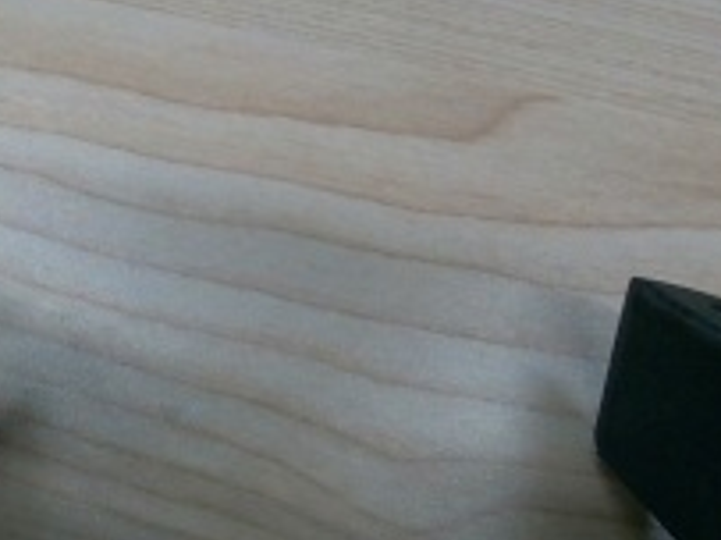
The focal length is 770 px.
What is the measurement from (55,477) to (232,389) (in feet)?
0.085

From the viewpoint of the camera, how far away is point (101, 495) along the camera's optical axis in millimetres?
93

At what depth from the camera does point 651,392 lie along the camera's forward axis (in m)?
0.087

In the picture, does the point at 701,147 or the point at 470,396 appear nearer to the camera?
the point at 470,396

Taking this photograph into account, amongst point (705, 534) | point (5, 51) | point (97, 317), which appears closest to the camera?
point (705, 534)

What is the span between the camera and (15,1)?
5.14 inches

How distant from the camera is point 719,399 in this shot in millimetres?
79

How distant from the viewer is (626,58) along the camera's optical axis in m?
0.143

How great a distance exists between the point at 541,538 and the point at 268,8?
0.315ft

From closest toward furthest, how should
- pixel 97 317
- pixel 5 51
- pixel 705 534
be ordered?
pixel 705 534
pixel 97 317
pixel 5 51

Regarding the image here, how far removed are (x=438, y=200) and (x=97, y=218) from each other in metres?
0.052

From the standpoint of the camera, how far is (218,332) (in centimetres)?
10.6

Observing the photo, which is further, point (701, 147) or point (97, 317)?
point (701, 147)

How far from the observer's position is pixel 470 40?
14.0cm

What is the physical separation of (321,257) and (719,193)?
63mm

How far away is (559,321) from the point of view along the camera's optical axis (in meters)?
0.116

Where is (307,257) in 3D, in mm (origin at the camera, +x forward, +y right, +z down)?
(114, -8, -2)

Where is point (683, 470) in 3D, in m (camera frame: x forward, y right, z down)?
(0.083, 0.031, 0.020)

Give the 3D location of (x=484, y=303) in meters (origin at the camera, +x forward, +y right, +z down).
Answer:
(0.115, 0.017, 0.005)

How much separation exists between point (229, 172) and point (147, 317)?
0.091ft

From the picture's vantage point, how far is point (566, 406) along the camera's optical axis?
0.110 m

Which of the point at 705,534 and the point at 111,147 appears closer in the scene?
the point at 705,534
